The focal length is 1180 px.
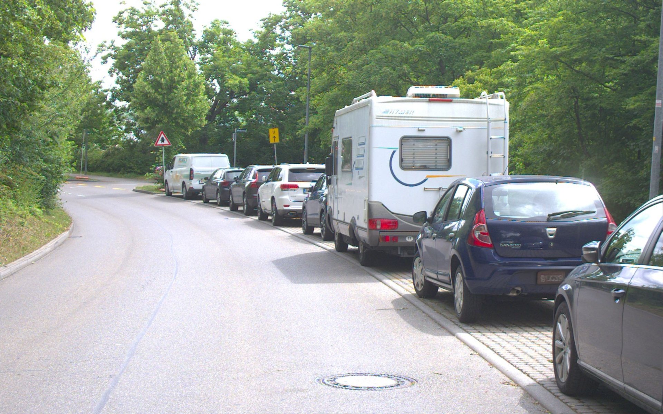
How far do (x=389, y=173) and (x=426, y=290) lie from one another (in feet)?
11.8

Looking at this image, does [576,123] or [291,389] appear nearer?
[291,389]

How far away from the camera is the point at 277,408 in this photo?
802 centimetres

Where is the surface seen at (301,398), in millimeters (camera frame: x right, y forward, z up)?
(-194, 8253, -1355)

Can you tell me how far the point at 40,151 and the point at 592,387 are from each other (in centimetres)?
2521

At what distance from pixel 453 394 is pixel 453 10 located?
3626 centimetres

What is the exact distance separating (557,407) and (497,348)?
2.74m

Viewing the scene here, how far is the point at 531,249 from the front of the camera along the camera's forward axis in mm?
11736

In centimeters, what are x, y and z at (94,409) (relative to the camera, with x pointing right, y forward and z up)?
(-157, 789, -137)

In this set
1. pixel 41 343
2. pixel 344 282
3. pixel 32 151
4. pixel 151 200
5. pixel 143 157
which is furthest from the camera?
pixel 143 157

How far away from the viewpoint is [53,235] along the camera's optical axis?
26.9 m

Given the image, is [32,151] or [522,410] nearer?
[522,410]

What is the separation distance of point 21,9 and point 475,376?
11.9 metres

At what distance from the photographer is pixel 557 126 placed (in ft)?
85.5

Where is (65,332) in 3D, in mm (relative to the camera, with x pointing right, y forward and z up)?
(-2671, 11990, -1304)

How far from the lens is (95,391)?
8.69 meters

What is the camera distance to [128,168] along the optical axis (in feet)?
250

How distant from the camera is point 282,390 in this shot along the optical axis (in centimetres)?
863

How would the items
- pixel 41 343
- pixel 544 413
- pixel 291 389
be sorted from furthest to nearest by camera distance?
1. pixel 41 343
2. pixel 291 389
3. pixel 544 413

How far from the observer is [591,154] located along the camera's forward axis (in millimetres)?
25971

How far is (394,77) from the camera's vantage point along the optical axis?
41.1m

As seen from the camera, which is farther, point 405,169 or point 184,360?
point 405,169

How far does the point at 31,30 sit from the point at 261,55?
5815 cm
